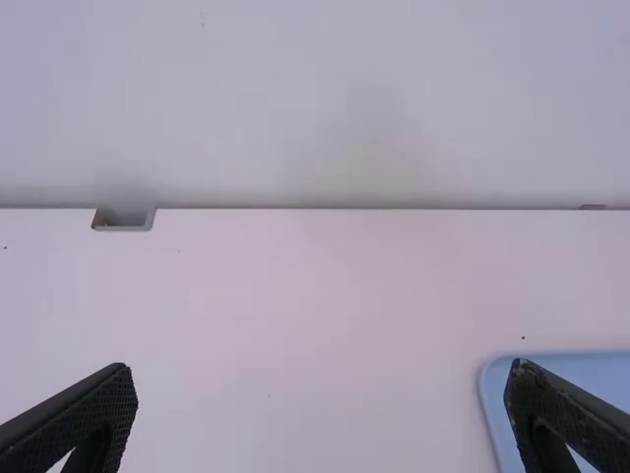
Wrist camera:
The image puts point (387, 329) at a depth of 376 millimeters.
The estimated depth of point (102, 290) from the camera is 379 millimeters.
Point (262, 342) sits 360 millimeters from the camera.
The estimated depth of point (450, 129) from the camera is 399 millimeters.
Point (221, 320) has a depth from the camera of 370 millimeters.
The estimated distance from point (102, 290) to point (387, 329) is 282 millimeters.
